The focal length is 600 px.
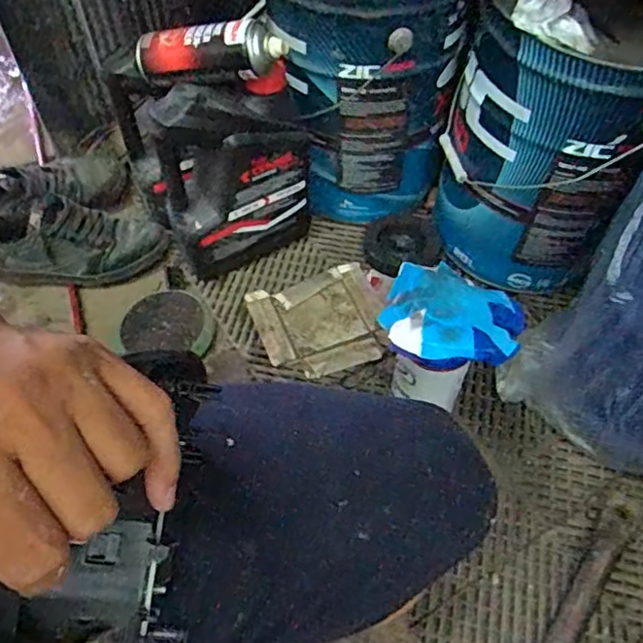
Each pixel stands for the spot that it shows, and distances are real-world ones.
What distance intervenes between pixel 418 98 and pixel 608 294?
0.389 meters

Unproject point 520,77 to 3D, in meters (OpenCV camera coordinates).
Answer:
(0.217, -0.266, 0.655)

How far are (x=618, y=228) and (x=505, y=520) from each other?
1.178ft

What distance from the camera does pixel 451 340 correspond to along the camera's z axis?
0.587 m

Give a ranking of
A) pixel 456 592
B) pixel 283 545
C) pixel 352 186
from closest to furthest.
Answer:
pixel 283 545 → pixel 456 592 → pixel 352 186

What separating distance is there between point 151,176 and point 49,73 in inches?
10.09

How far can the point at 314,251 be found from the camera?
97.0 cm

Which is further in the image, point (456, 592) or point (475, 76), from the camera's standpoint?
point (475, 76)

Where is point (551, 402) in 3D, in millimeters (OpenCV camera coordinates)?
(283, 100, 741)

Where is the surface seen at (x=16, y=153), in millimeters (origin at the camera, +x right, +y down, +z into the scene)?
(-599, -330, 1183)

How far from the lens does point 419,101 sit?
2.691ft

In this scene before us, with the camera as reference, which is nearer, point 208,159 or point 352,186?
point 208,159

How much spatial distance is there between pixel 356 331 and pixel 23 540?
68.3cm

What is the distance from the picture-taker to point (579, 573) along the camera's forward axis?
26.01 inches

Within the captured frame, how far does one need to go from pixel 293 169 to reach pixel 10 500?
0.713m

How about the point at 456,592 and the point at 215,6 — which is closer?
the point at 456,592

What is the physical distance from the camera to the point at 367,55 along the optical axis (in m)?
0.749

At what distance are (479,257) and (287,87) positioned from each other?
0.368m

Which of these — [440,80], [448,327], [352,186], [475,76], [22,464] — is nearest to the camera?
[22,464]

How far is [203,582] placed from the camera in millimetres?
375

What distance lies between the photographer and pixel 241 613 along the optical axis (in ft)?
1.243

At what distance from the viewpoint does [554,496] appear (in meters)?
0.727

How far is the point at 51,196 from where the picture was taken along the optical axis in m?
0.909
